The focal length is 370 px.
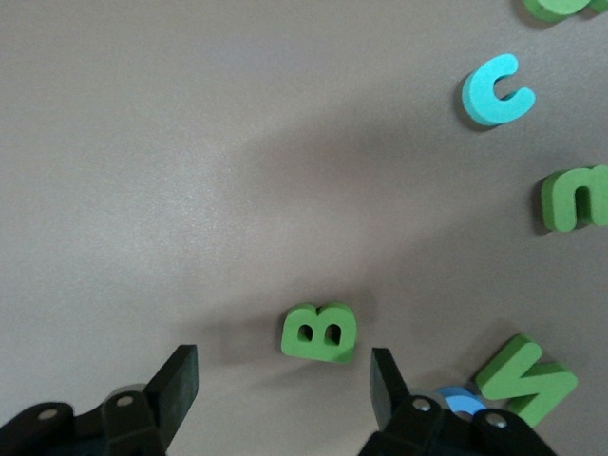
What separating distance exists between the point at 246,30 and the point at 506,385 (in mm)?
184

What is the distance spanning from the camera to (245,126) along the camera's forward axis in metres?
0.152

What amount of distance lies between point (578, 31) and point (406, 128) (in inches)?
2.95

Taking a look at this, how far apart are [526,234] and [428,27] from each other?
9.4 cm

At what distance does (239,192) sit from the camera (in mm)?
156

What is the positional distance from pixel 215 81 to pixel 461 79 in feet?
0.327

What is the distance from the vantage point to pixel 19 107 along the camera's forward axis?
0.506 feet

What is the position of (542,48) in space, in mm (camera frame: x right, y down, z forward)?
(93, -72, 144)

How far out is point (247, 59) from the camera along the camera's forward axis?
0.148 metres

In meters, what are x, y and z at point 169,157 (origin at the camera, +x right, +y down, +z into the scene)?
(-0.058, -0.032, 0.155)

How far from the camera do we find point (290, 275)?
0.161 m

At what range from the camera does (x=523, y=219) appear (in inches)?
6.07

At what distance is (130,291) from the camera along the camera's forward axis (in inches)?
6.46

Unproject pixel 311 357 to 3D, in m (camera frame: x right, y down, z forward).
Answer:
(0.002, 0.054, 0.160)

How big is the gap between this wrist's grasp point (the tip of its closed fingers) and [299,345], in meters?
0.016

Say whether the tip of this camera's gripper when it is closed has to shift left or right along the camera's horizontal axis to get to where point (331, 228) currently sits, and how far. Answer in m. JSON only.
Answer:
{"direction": "right", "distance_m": 0.021}

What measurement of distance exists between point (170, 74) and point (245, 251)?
7.9 centimetres

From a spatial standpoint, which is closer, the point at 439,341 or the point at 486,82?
the point at 486,82

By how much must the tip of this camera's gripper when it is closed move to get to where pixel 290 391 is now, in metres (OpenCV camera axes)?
(0.003, 0.011, 0.004)

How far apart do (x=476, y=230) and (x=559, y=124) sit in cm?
5.3

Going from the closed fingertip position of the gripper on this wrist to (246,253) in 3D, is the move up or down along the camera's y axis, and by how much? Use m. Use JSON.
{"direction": "up", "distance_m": 0.053}

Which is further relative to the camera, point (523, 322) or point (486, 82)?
point (523, 322)

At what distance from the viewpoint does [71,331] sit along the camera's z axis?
0.168 m

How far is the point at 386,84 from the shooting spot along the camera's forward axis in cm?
14.8
